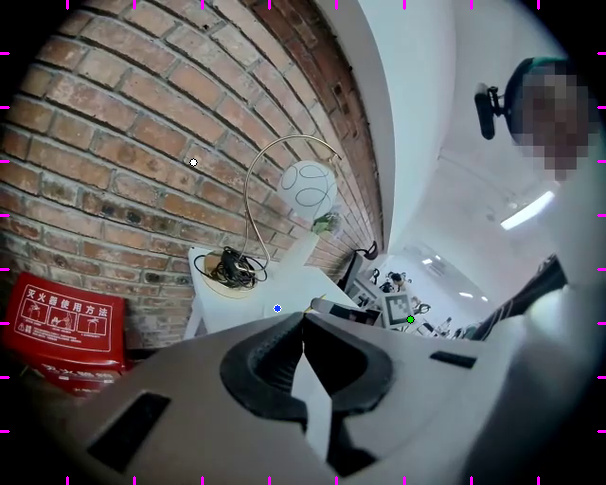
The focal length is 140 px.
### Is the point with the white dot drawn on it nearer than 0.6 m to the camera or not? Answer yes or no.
Yes.

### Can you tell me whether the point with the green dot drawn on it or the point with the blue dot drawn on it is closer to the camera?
The point with the green dot drawn on it.

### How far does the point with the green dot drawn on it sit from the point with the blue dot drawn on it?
About 0.321 m.

